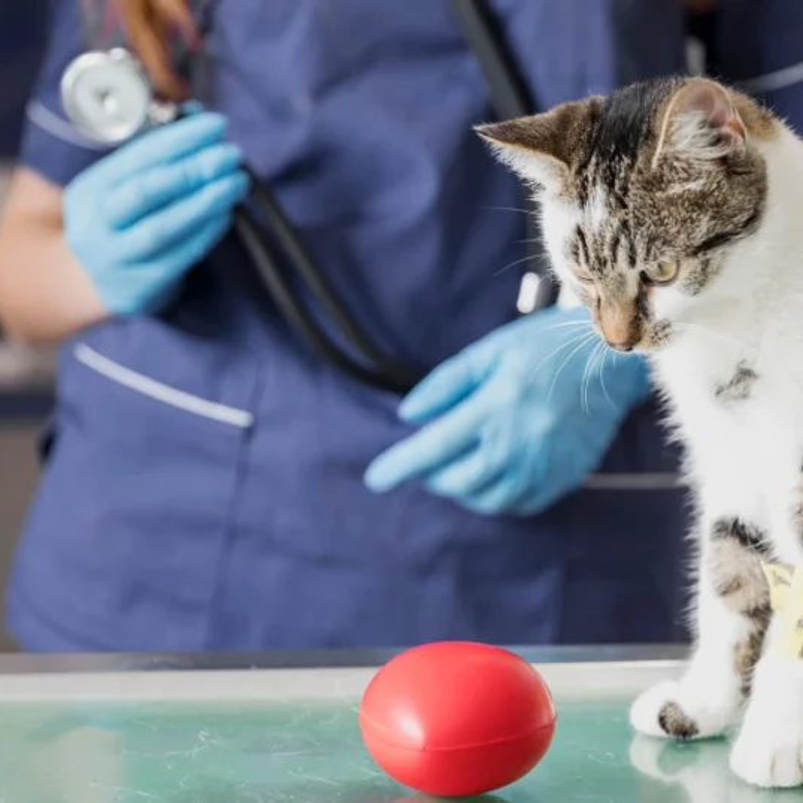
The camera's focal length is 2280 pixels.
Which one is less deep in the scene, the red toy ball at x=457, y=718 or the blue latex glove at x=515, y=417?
the red toy ball
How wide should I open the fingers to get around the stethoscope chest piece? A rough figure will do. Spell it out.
five centimetres
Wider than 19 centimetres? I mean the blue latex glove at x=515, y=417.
nope
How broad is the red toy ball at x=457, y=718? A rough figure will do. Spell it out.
eight centimetres
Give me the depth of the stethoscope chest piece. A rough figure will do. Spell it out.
one hundred twenty-two centimetres
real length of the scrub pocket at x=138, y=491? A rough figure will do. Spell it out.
nineteen centimetres
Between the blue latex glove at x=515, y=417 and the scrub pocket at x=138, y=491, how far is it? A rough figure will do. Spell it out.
twenty-four centimetres
